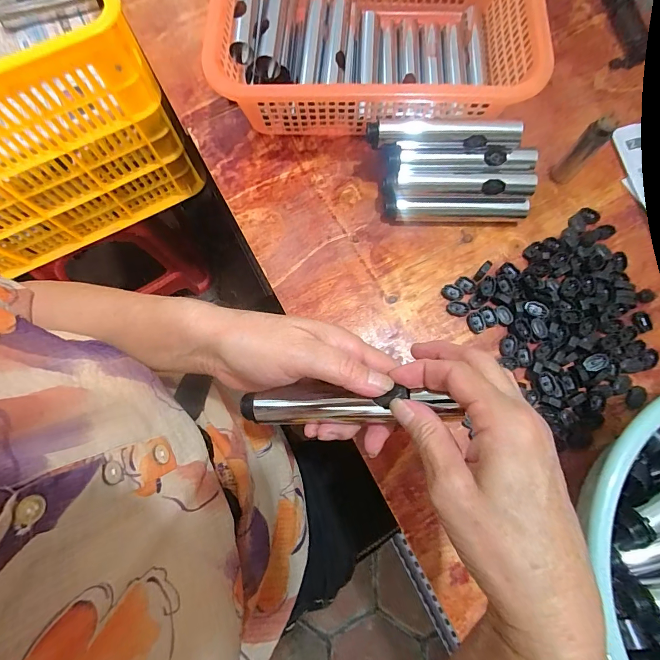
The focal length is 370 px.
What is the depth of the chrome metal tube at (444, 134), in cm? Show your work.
Edges: (366, 134), (522, 134)
Real span ≈ 15.7 cm
Apparent span = 522 - 366 = 156 px
Depth = focal length · real span / apparent span = 370 · 15.7 / 156 = 37.2 cm
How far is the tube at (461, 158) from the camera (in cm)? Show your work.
Edges: (383, 157), (538, 159)
Real span ≈ 15.9 cm
Apparent span = √((538 - 383)² + (159 - 157)²) = 155 px
Depth = focal length · real span / apparent span = 370 · 15.9 / 155 = 38.0 cm
